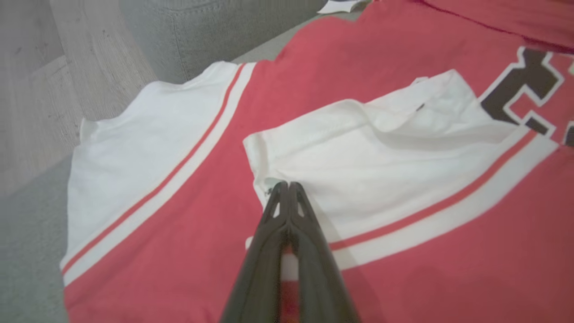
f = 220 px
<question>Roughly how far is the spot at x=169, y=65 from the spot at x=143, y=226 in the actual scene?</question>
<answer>Approximately 25 cm</answer>
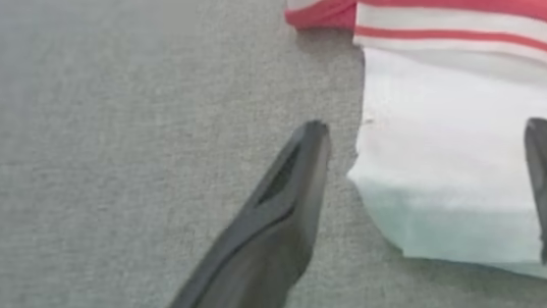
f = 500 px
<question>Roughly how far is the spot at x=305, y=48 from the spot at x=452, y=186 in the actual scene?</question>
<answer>Approximately 11 cm</answer>
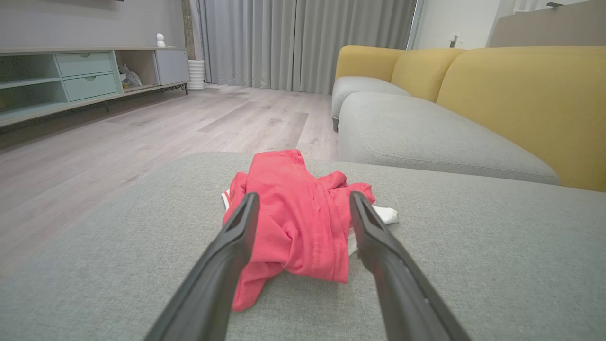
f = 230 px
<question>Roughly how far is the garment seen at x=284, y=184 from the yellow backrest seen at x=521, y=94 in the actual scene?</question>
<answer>Approximately 105 cm</answer>
